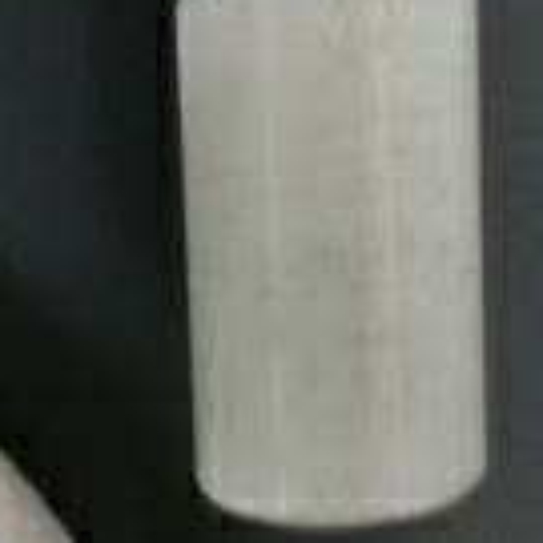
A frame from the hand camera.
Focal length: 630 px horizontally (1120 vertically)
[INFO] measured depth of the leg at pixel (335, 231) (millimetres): 74
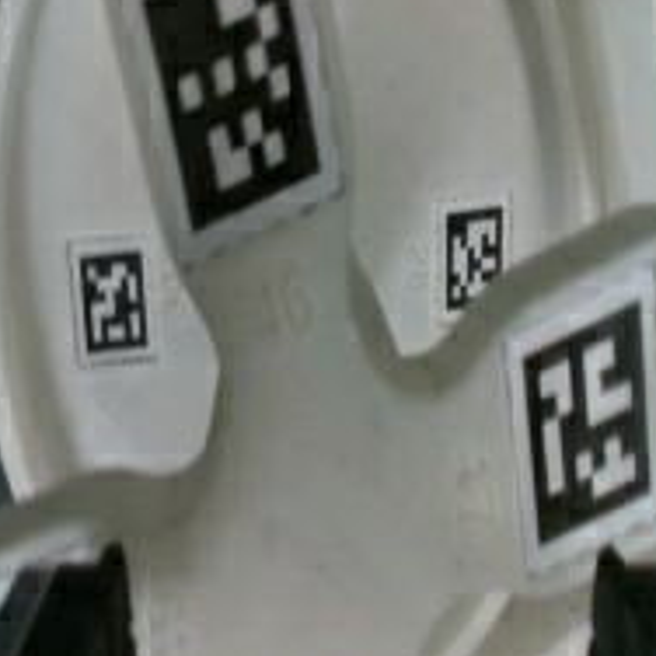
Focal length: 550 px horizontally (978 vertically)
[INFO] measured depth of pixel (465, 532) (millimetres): 95
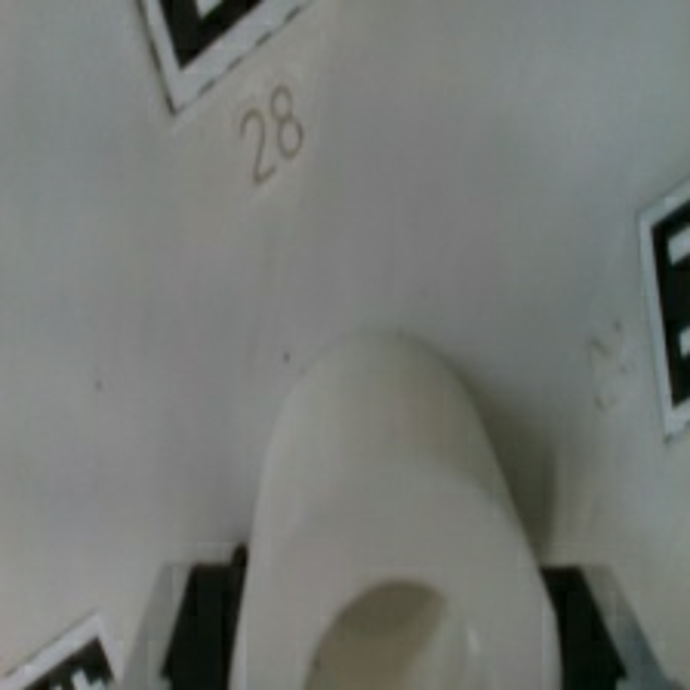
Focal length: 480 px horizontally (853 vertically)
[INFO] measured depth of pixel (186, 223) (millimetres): 86
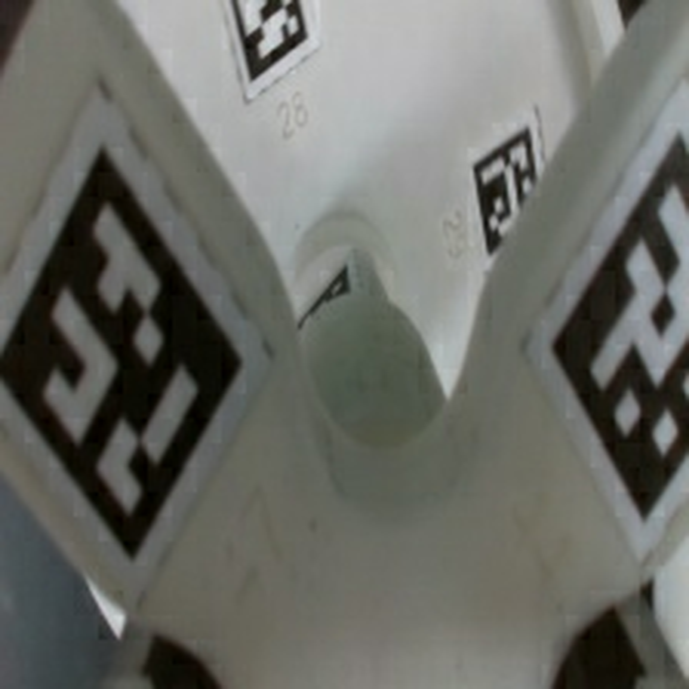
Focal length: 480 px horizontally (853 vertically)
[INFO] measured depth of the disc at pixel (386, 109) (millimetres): 165
